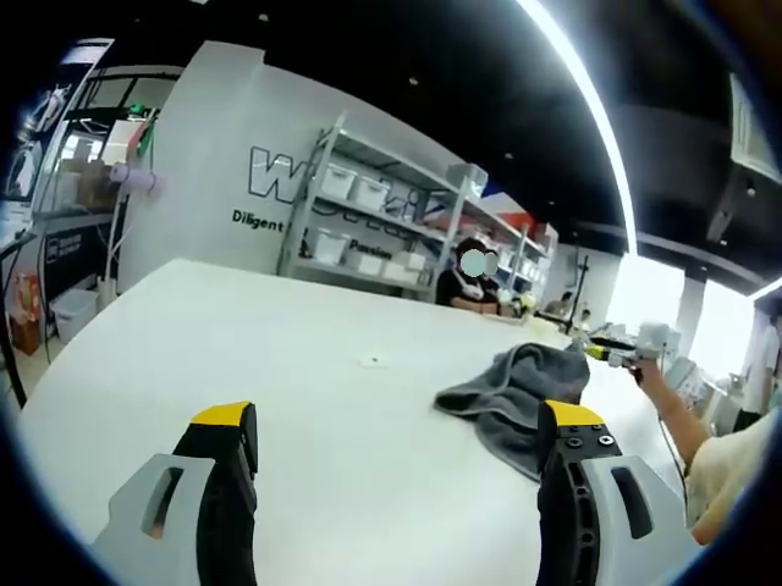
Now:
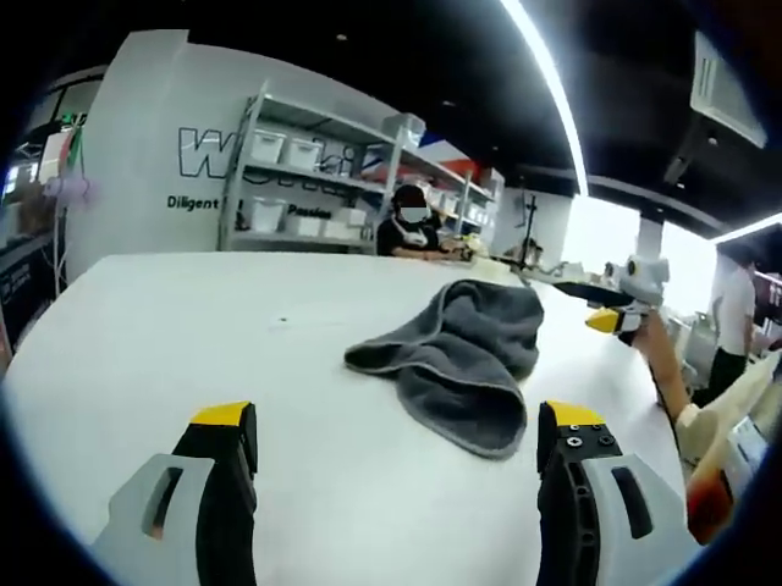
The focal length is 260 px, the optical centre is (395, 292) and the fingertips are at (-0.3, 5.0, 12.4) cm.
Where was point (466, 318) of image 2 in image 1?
[529, 376]
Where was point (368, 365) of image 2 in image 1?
[453, 408]
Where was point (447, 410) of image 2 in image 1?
[516, 447]
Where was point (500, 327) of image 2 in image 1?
[556, 386]
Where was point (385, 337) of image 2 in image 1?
[464, 386]
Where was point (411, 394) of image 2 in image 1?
[487, 433]
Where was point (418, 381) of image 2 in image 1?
[494, 423]
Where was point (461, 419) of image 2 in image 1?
[524, 454]
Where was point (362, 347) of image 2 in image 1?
[449, 393]
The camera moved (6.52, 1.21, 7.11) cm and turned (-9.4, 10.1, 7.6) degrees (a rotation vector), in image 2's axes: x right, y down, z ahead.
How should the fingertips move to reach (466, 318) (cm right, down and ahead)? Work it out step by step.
Match in image 1: (529, 376)
Lens distortion: too large to triangulate
Depth by eye ≈ 34.0 cm
Right of the camera ≈ 9.5 cm
Down from the camera ≈ 3.5 cm
From the fingertips = (right, down, depth) − fingertips = (9.5, 3.5, 34.0) − (-0.3, 5.0, 12.4) = (9.8, -1.5, 21.6) cm
Is that point where the fingertips would close? no
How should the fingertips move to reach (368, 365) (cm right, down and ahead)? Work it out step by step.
Match in image 1: (453, 408)
Lens distortion: too large to triangulate
Depth by eye ≈ 28.6 cm
Right of the camera ≈ -3.1 cm
Down from the camera ≈ 8.3 cm
From the fingertips = (right, down, depth) − fingertips = (-3.1, 8.3, 28.6) − (-0.3, 5.0, 12.4) = (-2.8, 3.3, 16.2) cm
Is that point where the fingertips would close? no
